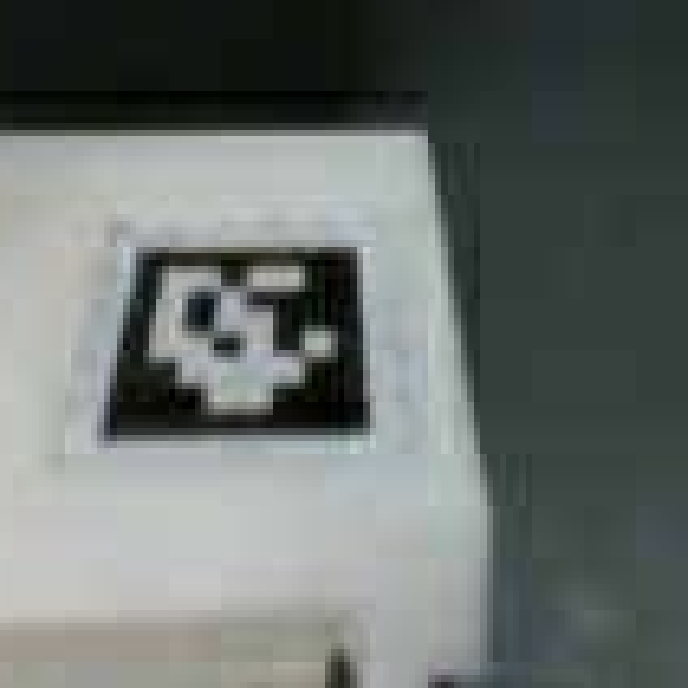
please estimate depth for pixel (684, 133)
12.1 cm
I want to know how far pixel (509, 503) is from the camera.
13.0 cm
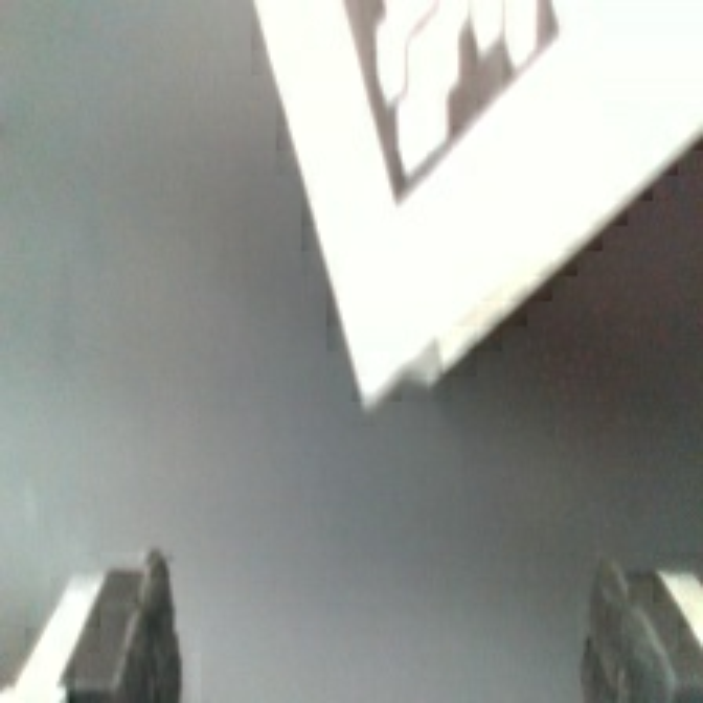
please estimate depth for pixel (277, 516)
14.3 cm
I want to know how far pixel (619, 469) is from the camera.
12.7 cm
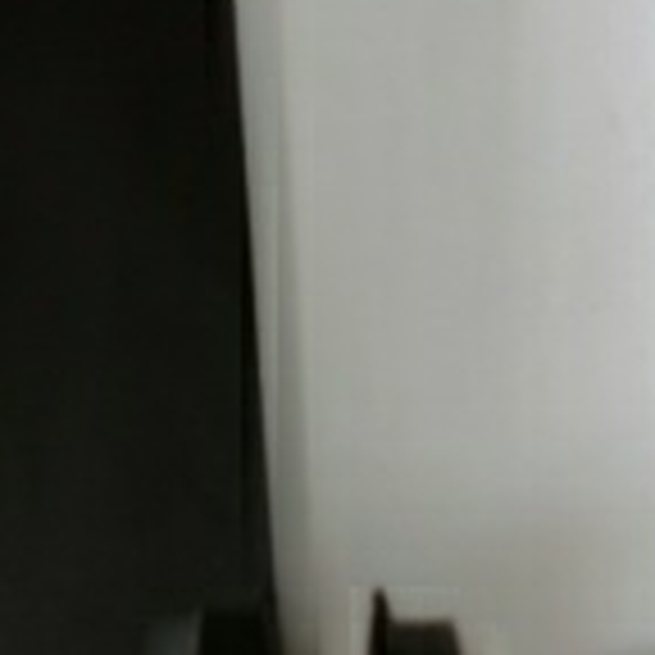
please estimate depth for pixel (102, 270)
19.0 cm
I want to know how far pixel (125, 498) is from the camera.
20.1 cm
